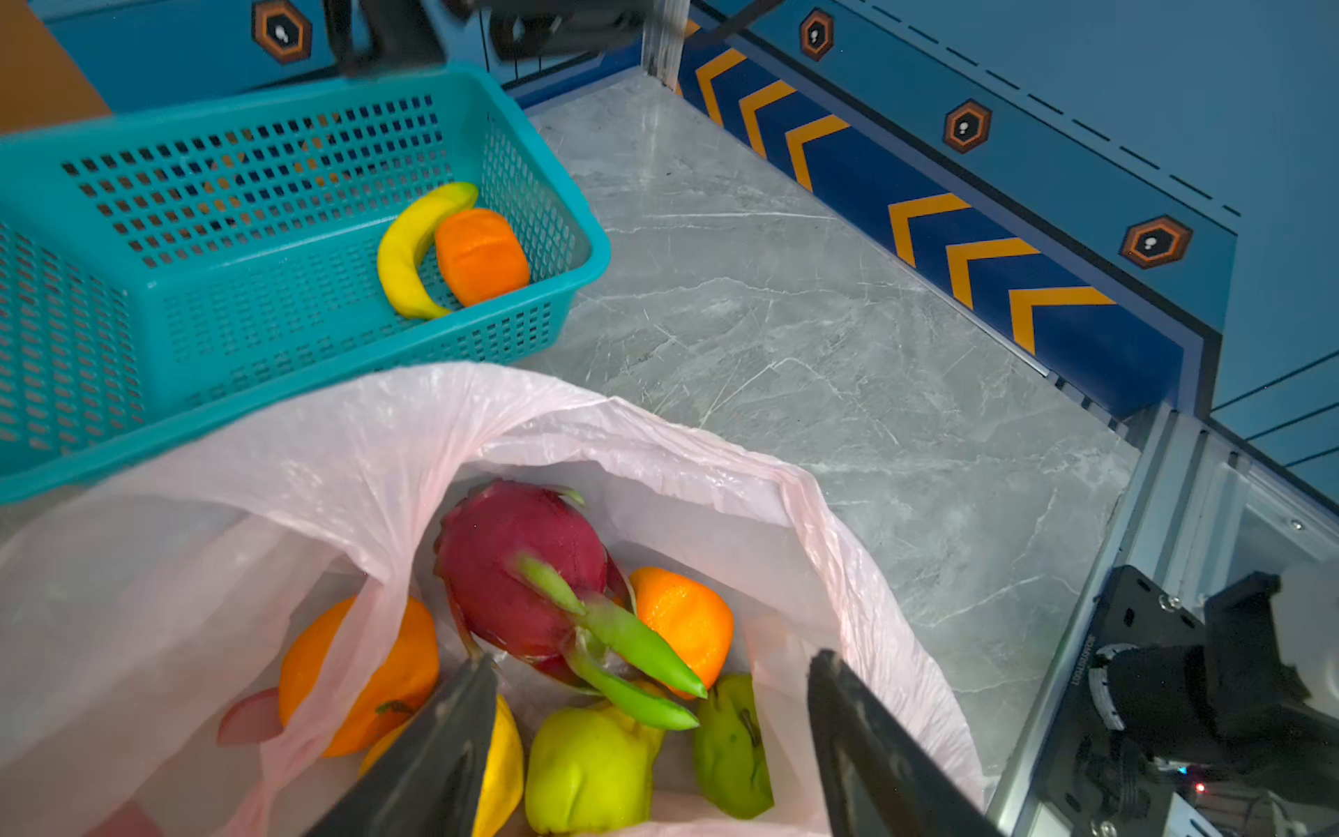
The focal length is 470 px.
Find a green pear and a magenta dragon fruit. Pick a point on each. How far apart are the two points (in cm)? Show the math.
Green pear: at (586, 768), depth ≈ 22.7 cm
Magenta dragon fruit: at (522, 566), depth ≈ 23.9 cm
Difference in the image plane ≈ 9.5 cm
Depth difference = 23.9 - 22.7 = 1.2 cm
Total distance = √(difference in the image plane² + depth difference²) = √(9.5² + 1.2²) = 9.6 cm
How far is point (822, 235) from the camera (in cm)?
53.7
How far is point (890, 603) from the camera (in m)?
0.188
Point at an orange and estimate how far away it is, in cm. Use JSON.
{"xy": [689, 623], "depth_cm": 26.1}
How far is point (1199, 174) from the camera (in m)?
0.391
